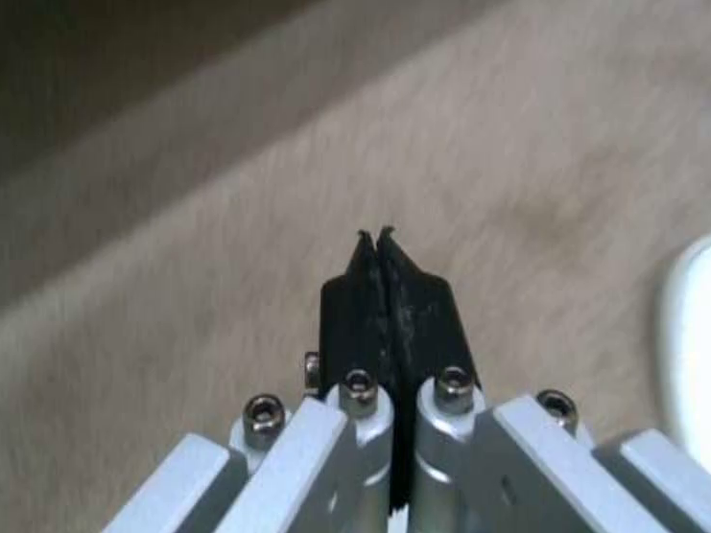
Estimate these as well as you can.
Operator: I need to know which of point x=209, y=194 and point x=563, y=241 is farther from the camera. Tell me briefly.
Robot: Point x=209, y=194.
Operator: closest to cam between point x=226, y=339 and point x=457, y=102? Answer in a sentence.
Robot: The nearer one is point x=226, y=339.
Operator: what is the distance from camera to point x=344, y=106 minus the distance to point x=327, y=203
Answer in a sentence.
Robot: It's 5.9 cm deeper.
Operator: please estimate depth for point x=148, y=245
Tell me briefly.
Robot: 37.6 cm or so.
Operator: distance point x=226, y=339 and point x=148, y=245
Answer in a sentence.
Robot: I'd say 11.0 cm.
